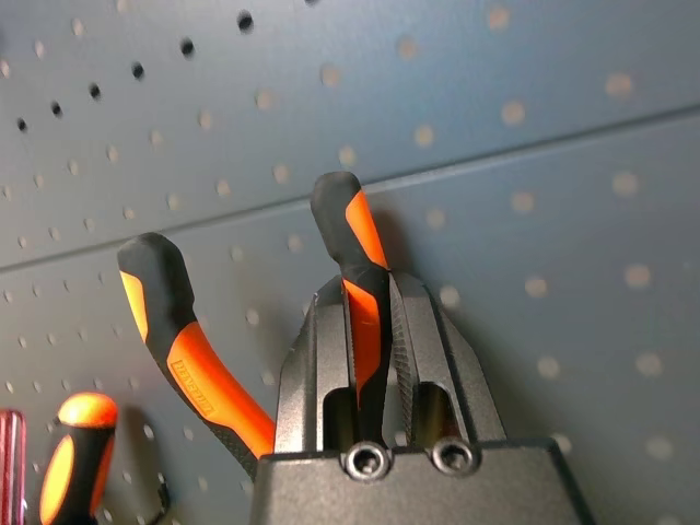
[request] Measure the straight-line distance from the orange-and-black pliers located at 191,366 to point 152,317.
[reply] roughly 15 millimetres
[request] Depth estimate for the orange-and-black pliers located at 191,366, please.
[reply] roughly 102 millimetres
[request] I'm trying to figure out how much farther back point 222,353 is than point 207,374. Any idea?
[reply] roughly 55 millimetres
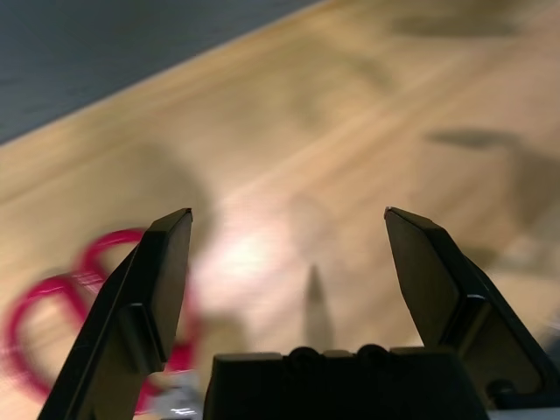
[request] Measure the straight-line distance from point 139,300 to point 192,394.
[reply] roughly 145 millimetres
[request] Depth estimate for point 451,331, please.
[reply] roughly 84 millimetres
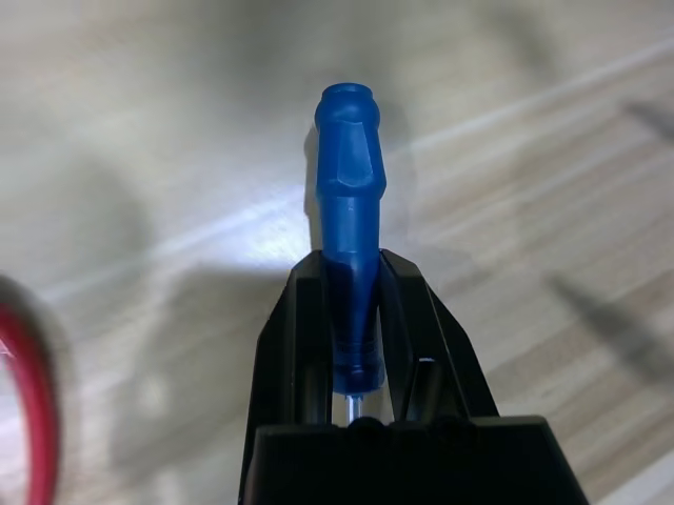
[request] Measure the straight-line distance from the small blue-handled screwdriver located at 352,200 to point 83,26.
[reply] roughly 117 millimetres
[request] Depth estimate for point 433,311, please.
[reply] roughly 94 millimetres
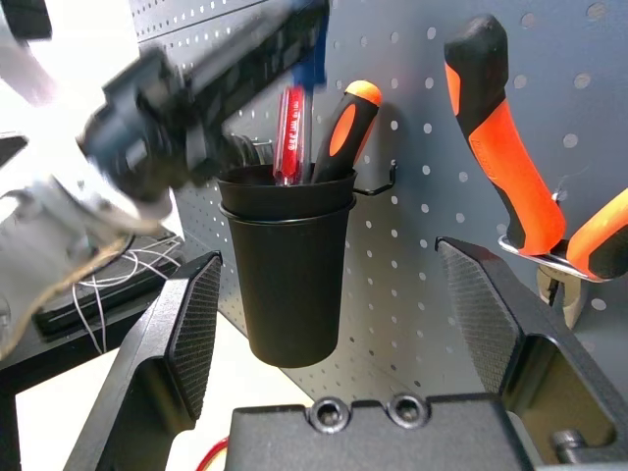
[request] Measure the straight-line distance from point 124,279 to the black cup located at 285,264.
[reply] roughly 748 millimetres
[request] Depth estimate for the black cup located at 285,264, please.
[reply] roughly 219 millimetres
